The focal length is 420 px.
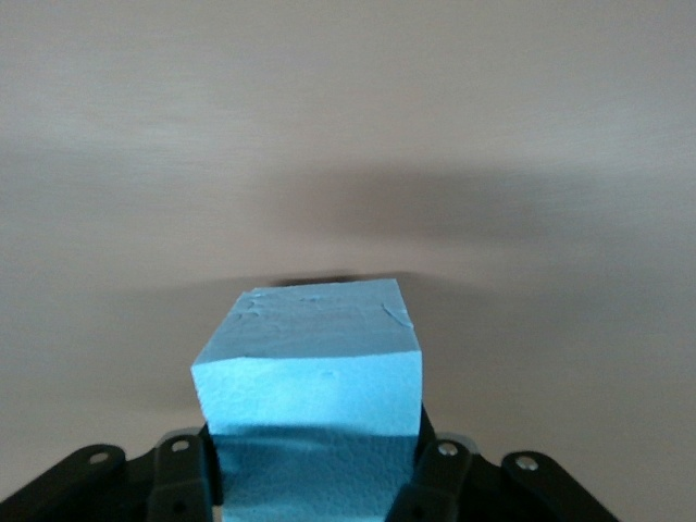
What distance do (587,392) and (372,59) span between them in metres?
0.188

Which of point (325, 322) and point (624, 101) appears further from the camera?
point (624, 101)

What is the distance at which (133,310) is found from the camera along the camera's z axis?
0.620 feet

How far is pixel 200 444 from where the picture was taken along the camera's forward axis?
11.5cm

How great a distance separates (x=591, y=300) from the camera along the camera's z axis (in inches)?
7.87

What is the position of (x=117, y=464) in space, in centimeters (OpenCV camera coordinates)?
(-5.9, 5.0, 10.5)

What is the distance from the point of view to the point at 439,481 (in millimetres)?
97

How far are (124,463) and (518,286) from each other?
16.8 cm

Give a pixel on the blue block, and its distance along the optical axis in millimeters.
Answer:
[310,408], 111 millimeters

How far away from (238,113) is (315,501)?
0.147 meters

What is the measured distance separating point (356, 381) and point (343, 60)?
13.1 cm

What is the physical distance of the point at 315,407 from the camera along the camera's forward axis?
0.111m

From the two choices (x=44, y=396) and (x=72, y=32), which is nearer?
(x=72, y=32)

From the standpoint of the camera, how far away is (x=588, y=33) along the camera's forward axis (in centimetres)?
17.5

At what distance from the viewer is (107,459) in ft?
0.345

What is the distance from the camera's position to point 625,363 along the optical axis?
20.8 centimetres

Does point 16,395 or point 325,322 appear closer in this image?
point 325,322

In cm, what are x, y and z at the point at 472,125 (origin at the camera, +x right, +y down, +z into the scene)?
(5.2, -6.0, 18.1)
